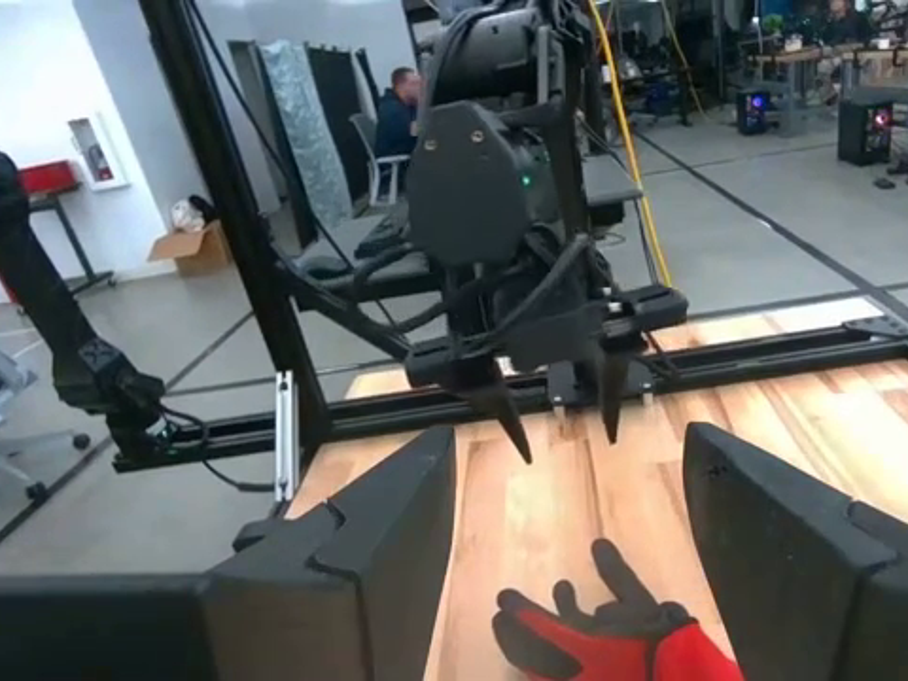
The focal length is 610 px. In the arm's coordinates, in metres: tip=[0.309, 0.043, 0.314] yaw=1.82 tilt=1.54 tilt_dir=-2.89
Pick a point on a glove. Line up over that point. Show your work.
Glove: at (640, 642)
Spot straight below the gripper: below the picture
Offset right in the picture ≈ 0.023 m
Offset up in the picture ≈ 0.187 m
Picture right, in the arm's axes = (cos(yaw), sin(yaw)) = (cos(1.82), sin(1.82)) = (-0.247, 0.969)
Picture up, in the arm's axes = (-sin(yaw), cos(yaw)) = (-0.969, -0.247)
Move = offset right * picture right + offset up * picture up = 0.023 * (-0.247, 0.969) + 0.187 * (-0.969, -0.247) = (-0.187, -0.024) m
New position = tip + move = (0.309, 0.043) + (-0.187, -0.024) = (0.122, 0.019) m
Distance to move = sqrt((-0.187)^2 + (-0.024)^2) = 0.189 m
Already lined up (within 0.02 m)? 0.189 >= 0.02, so no
